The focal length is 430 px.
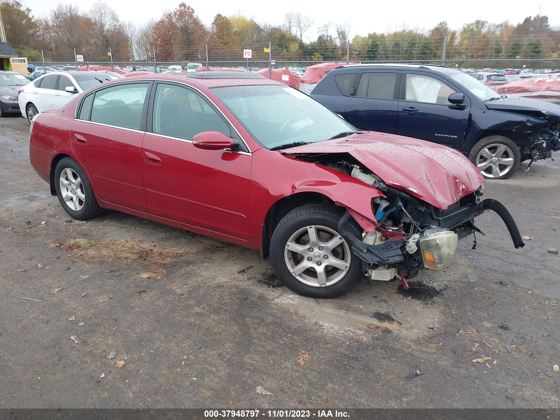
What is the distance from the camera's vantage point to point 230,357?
9.06 feet

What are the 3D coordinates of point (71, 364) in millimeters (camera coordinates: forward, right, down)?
(2688, -1314, 976)

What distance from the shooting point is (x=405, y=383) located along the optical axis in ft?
8.36

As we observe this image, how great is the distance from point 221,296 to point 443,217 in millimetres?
1859

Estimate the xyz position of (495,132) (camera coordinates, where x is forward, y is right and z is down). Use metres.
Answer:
(7.20, 3.64, -1.31)

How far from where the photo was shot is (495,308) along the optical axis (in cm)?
334

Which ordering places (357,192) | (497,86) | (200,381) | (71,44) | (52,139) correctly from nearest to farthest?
(200,381)
(357,192)
(52,139)
(497,86)
(71,44)

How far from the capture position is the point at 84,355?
2.77 meters

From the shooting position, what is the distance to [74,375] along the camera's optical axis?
2596 millimetres

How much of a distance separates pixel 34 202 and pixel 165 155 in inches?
119

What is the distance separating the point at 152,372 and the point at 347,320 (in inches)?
55.7

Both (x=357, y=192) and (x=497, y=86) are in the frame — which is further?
(x=497, y=86)

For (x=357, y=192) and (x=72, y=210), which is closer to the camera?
(x=357, y=192)

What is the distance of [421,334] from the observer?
9.95 ft

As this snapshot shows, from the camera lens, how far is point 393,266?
3.18m

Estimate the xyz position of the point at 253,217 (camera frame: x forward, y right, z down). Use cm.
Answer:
(359, -23, 6)

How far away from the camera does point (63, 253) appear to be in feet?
14.1

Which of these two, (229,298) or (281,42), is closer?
(229,298)

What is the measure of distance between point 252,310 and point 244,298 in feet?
0.64

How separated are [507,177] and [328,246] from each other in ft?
17.8

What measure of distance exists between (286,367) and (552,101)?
14404 mm

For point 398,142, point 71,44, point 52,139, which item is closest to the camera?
point 398,142

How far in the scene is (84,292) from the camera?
3.54 metres
